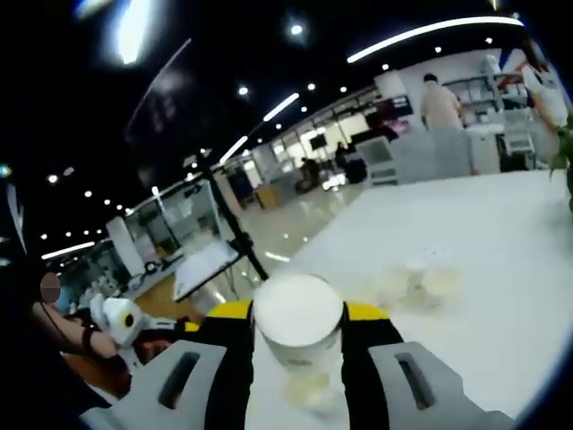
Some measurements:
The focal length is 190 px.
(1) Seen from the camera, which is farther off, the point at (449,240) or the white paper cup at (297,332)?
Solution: point at (449,240)
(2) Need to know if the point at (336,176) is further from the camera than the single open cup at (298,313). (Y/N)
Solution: Y
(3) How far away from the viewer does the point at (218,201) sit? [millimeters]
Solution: 686
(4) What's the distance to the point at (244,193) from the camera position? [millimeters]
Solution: 6141
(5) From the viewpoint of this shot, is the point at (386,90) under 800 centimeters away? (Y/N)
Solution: Y
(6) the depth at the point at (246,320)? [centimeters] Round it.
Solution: 9
